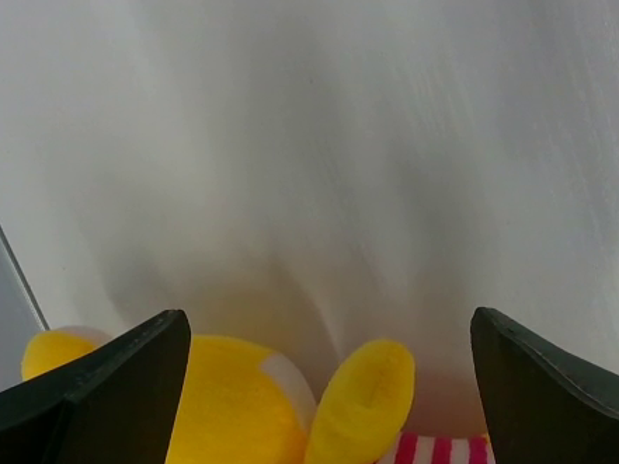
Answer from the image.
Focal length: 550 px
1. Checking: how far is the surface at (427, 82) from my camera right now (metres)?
0.172 m.
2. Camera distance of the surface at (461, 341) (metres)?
0.192 m, roughly.
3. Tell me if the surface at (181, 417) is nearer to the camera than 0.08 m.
no
